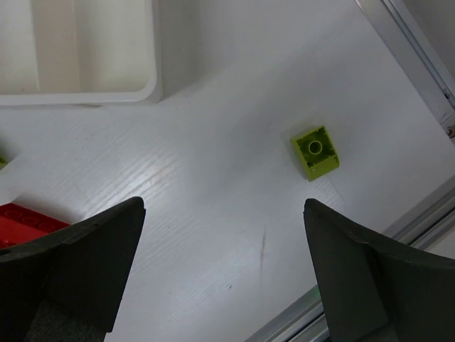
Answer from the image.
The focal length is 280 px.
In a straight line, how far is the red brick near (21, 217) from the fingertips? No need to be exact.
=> 9 inches
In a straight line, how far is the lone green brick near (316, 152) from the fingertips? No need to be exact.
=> 6 inches
